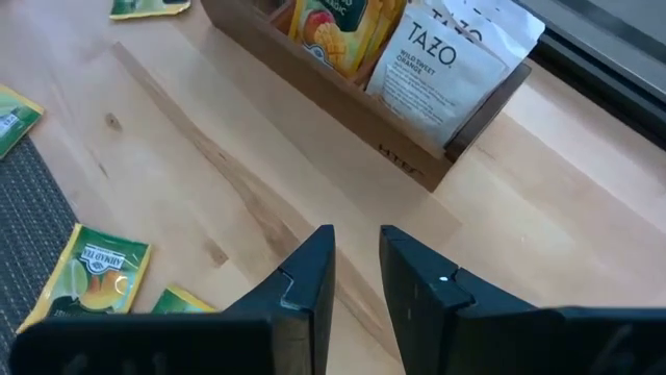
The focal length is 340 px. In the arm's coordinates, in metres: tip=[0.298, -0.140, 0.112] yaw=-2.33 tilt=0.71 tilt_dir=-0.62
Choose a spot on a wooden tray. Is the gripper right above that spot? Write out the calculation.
Wooden tray: pixel (255, 20)
Where the gripper would land: (369, 277)
Gap right in the picture ~ -0.073 m
Gap up in the picture ~ 0.172 m
Picture right, in the arm's axes = (cos(yaw), sin(yaw)) = (cos(-2.33), sin(-2.33)) = (-0.688, -0.725)
Picture up, in the arm's axes = (-sin(yaw), cos(yaw)) = (0.725, -0.688)
Move = gap right * picture right + gap up * picture up = -0.073 * (-0.688, -0.725) + 0.172 * (0.725, -0.688) = (0.175, -0.065) m
Goal = tip + move = (0.298, -0.140) + (0.175, -0.065) = (0.473, -0.205) m
Length of the move = sqrt(0.175**2 + (-0.065)**2) = 0.187 m
Lined up (within 0.02 m)? 0.187 >= 0.02, so no
